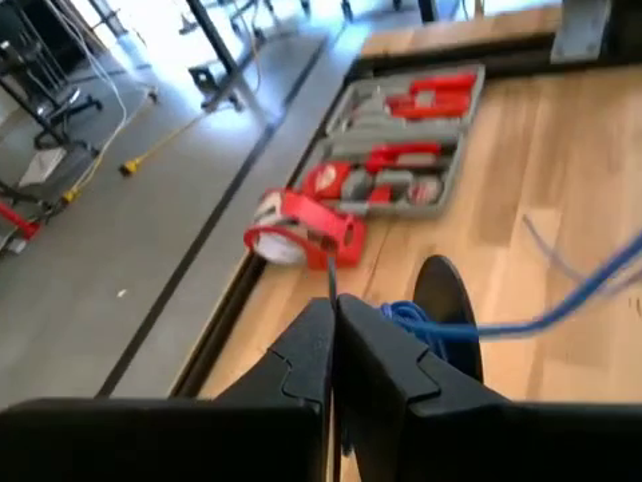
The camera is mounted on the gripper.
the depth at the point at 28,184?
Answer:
Somewhere near 126.1 inches.
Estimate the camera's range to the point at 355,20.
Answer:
Somewhere near 122.0 inches.
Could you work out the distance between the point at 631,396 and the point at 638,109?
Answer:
Around 13.3 inches.
